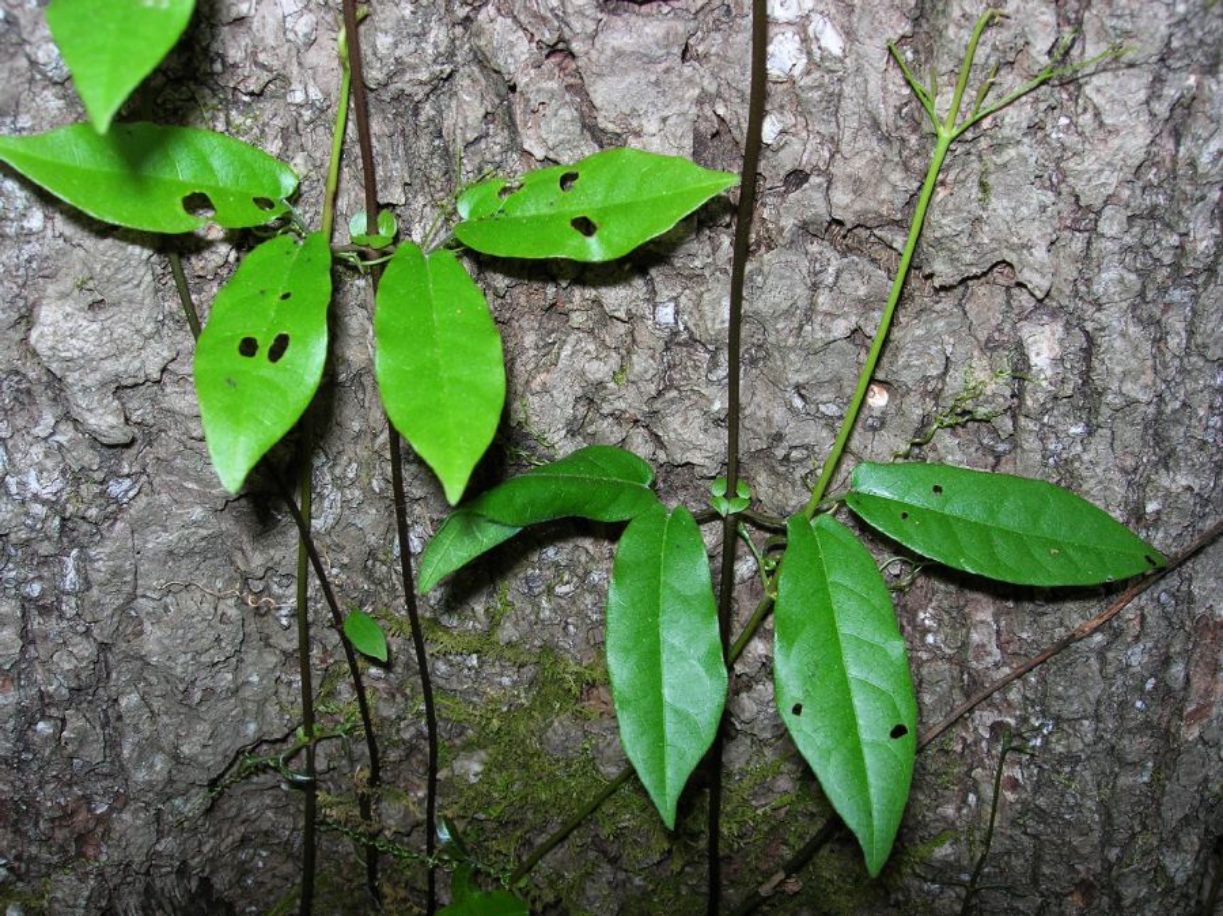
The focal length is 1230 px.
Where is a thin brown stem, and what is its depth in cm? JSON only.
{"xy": [985, 696], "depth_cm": 38.9}
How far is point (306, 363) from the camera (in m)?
0.30
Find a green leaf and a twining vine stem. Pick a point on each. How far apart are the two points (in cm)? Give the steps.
Green leaf: pixel (844, 681), depth ~ 32.8 cm
Twining vine stem: pixel (879, 337), depth ~ 35.3 cm
Difference across the image ~ 9.5 cm
Depth difference = 35.3 - 32.8 = 2.5 cm
Straight-line distance = sqrt(difference across the image**2 + depth difference**2) = sqrt(9.5**2 + 2.5**2) = 9.8 cm
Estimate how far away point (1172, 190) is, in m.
0.34
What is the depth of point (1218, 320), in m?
0.35
